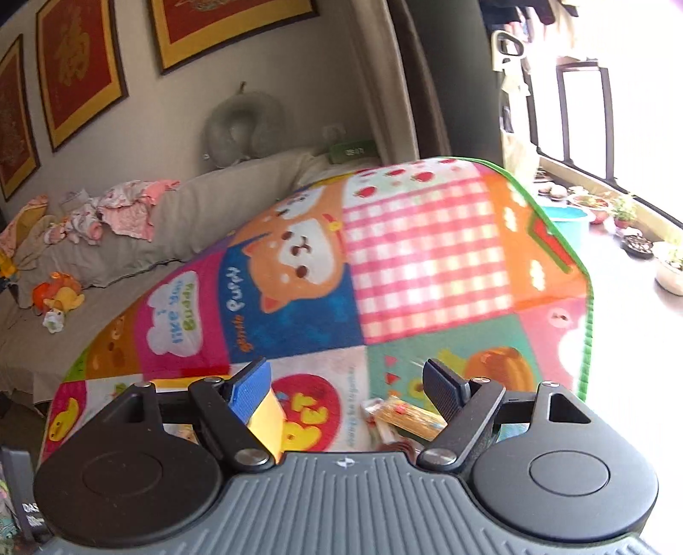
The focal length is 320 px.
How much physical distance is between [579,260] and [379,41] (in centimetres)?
60.3

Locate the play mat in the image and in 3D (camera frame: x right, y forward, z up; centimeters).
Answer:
(427, 255), at (10.0, 38.8, 4.1)

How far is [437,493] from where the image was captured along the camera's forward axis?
1.81 inches

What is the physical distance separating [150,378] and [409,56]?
0.83m

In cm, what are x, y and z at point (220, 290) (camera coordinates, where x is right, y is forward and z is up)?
(-18.5, 44.3, -0.2)

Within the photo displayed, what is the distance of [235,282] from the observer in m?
0.44

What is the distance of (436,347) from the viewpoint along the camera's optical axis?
0.37m

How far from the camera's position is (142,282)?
106.1cm

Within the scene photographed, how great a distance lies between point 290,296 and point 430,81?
57.4 centimetres

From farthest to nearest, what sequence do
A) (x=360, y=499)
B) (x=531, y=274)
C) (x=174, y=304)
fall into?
(x=174, y=304)
(x=531, y=274)
(x=360, y=499)

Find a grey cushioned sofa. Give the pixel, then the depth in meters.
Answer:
(213, 205), 1.020 meters

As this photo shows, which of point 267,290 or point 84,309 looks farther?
point 84,309

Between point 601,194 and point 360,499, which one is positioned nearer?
point 360,499

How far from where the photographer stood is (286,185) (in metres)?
0.97

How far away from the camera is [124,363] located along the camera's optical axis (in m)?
0.47

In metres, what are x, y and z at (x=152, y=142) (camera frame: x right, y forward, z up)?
(-0.860, 1.110, 0.647)

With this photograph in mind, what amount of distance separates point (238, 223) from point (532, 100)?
3360 millimetres

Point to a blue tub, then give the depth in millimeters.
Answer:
(567, 220), 871 millimeters

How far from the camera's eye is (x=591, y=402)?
0.25 m

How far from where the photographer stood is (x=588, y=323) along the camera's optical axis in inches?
12.34

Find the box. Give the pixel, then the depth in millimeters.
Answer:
[267,420], 301 millimeters
